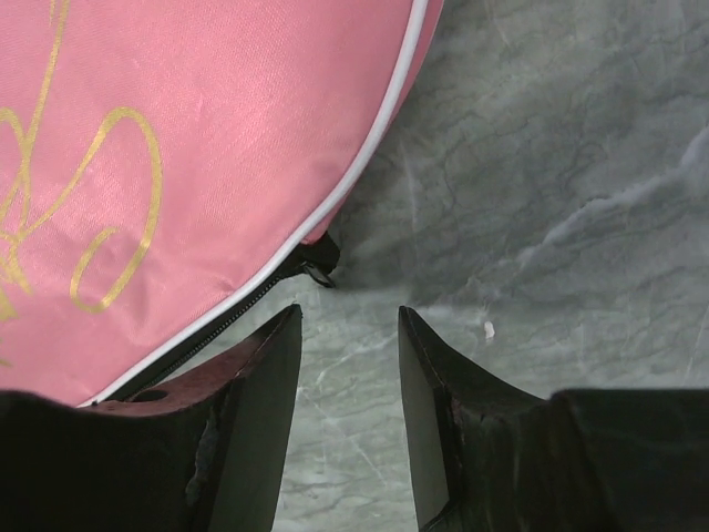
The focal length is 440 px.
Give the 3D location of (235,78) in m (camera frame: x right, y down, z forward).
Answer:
(-0.032, -0.047, 0.110)

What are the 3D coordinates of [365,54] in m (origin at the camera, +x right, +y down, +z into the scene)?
(0.000, -0.048, 0.100)

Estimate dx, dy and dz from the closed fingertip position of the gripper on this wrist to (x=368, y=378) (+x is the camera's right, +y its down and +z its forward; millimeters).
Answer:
(8, 28, 29)

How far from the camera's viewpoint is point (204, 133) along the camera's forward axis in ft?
0.387

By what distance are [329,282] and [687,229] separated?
11.5 cm

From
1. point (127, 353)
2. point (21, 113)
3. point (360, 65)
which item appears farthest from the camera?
point (127, 353)

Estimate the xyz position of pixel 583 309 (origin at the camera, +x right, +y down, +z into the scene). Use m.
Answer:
(0.075, 0.016, 0.148)

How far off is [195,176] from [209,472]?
0.277ft

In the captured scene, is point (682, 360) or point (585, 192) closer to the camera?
point (585, 192)

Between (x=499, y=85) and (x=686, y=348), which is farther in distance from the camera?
(x=686, y=348)

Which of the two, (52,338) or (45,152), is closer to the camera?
(45,152)

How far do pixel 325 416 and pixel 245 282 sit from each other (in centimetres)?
8.9

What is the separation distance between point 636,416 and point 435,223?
113 mm

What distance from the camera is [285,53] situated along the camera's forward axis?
0.342 ft

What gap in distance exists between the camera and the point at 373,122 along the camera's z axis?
10.5 centimetres

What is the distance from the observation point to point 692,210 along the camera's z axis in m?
0.128

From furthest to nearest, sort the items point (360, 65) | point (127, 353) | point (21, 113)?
point (127, 353), point (21, 113), point (360, 65)

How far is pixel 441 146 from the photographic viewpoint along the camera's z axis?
13.1 cm

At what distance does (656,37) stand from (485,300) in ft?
0.291

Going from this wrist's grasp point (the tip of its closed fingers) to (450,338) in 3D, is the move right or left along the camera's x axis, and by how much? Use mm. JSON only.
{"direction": "right", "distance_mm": 38}

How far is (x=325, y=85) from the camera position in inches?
4.14

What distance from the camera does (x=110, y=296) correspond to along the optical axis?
0.140 meters

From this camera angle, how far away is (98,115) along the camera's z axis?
121 millimetres

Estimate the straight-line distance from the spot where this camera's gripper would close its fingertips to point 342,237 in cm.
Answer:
2.8

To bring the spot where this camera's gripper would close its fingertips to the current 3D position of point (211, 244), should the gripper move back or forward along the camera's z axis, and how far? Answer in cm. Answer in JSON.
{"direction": "back", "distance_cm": 2.0}

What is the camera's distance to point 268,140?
11.5 centimetres
